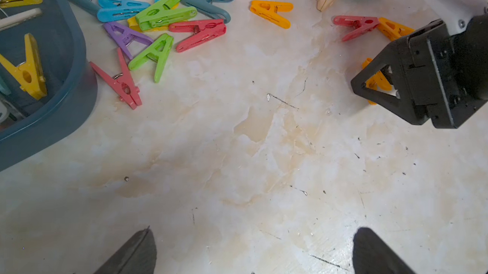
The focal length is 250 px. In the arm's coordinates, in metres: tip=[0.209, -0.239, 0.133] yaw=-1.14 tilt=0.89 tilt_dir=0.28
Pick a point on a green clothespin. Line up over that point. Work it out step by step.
Green clothespin: pixel (158, 49)
Going straight down, the gripper lands at: (221, 234)
Gap right in the image ~ -0.068 m
Gap up in the image ~ 0.154 m
Image right, in the arm's axes = (cos(yaw), sin(yaw)) = (cos(-1.14), sin(-1.14)) = (0.418, -0.909)
Image up, in the arm's axes = (-sin(yaw), cos(yaw)) = (0.909, 0.418)
Move = gap right * image right + gap up * image up = -0.068 * (0.418, -0.909) + 0.154 * (0.909, 0.418) = (0.112, 0.126) m
Goal = tip + move = (0.209, -0.239) + (0.112, 0.126) = (0.321, -0.113) m
Length of the move = sqrt(0.112**2 + 0.126**2) = 0.169 m
Lined up already (within 0.02 m)? 0.169 >= 0.02, so no
